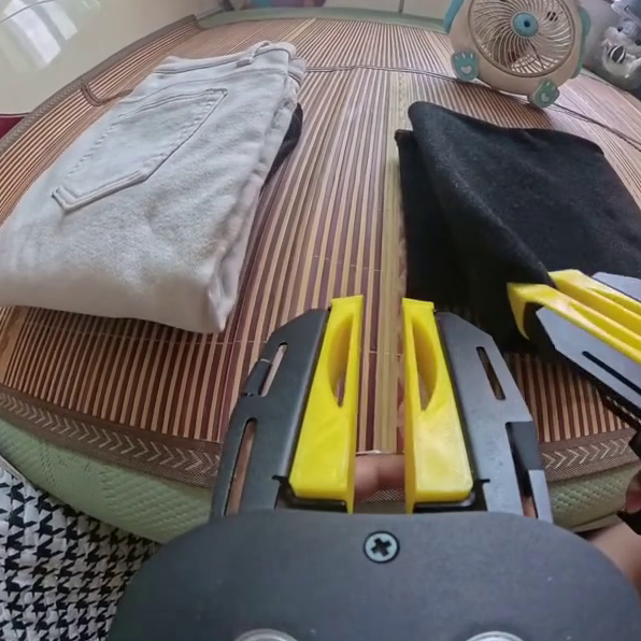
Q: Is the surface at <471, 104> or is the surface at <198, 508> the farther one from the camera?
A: The surface at <471, 104>
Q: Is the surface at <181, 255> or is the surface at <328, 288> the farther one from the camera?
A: The surface at <328, 288>
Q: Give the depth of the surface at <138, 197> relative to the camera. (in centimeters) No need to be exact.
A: Approximately 19 cm
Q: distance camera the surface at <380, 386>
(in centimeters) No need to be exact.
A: Approximately 24 cm
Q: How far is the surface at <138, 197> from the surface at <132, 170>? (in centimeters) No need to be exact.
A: Approximately 4 cm
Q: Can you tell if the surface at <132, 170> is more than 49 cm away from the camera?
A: No
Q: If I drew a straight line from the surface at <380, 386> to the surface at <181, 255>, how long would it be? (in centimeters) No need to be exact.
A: Approximately 17 cm
